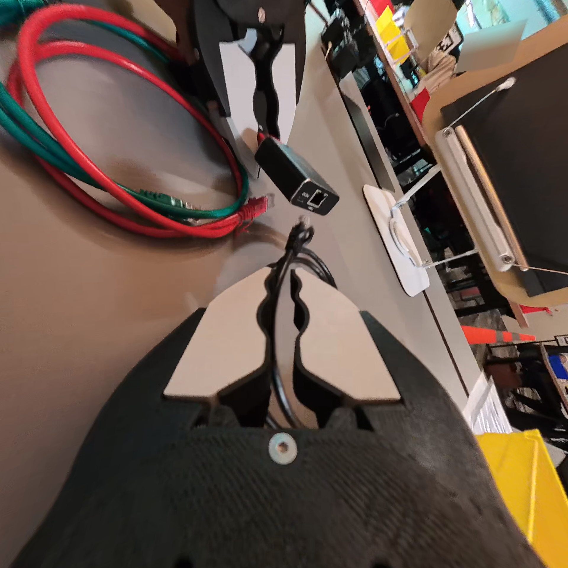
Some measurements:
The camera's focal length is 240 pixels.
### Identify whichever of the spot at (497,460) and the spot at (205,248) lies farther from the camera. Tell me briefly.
The farther one is the spot at (497,460).

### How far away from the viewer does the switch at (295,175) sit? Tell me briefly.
About 16.8 centimetres.

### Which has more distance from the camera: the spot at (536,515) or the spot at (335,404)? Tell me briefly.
I think the spot at (536,515).

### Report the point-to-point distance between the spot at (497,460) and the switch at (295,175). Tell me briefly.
Best guess: 32.6 centimetres.

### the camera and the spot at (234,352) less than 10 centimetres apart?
yep

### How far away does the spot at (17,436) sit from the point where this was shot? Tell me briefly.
9.5 centimetres.

